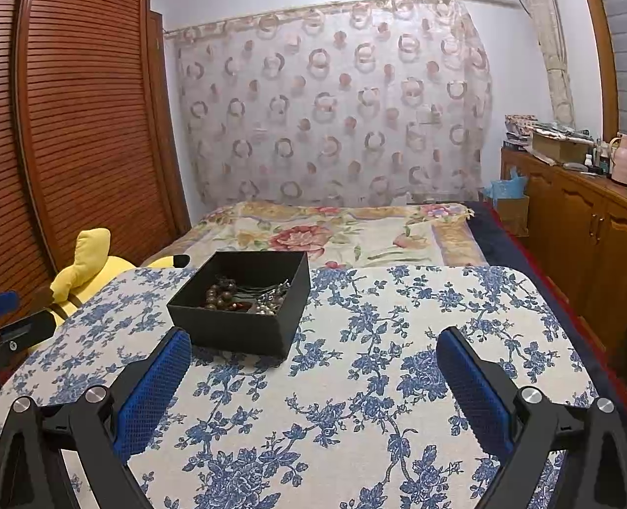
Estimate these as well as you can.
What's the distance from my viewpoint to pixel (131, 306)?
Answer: 39.8 centimetres.
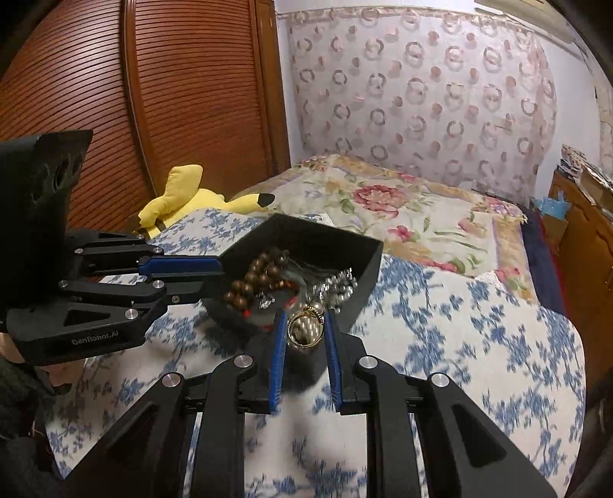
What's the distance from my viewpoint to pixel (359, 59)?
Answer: 137.7 centimetres.
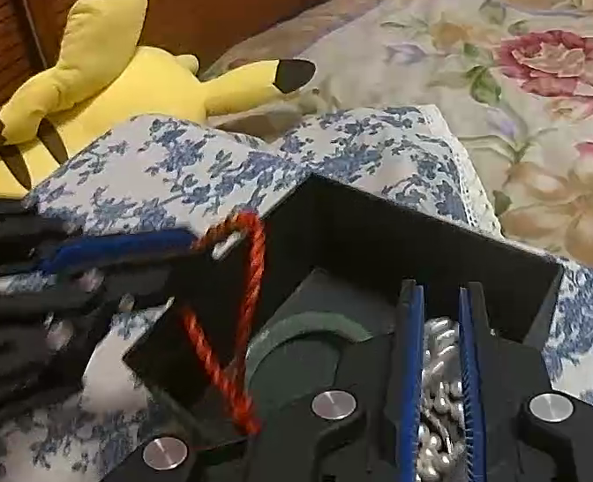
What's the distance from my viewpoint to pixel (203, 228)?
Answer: 33.8 centimetres.
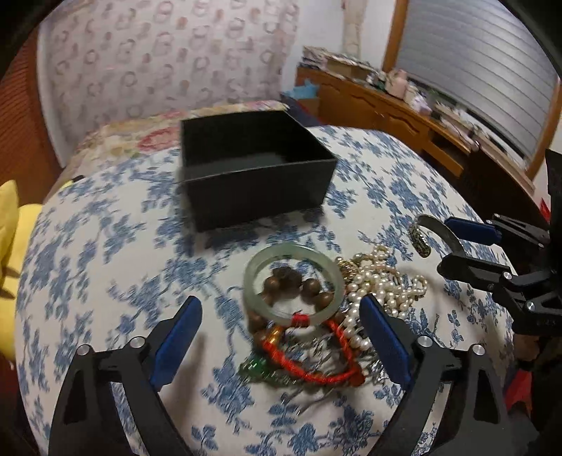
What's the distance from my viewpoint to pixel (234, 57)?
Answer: 139.2 centimetres.
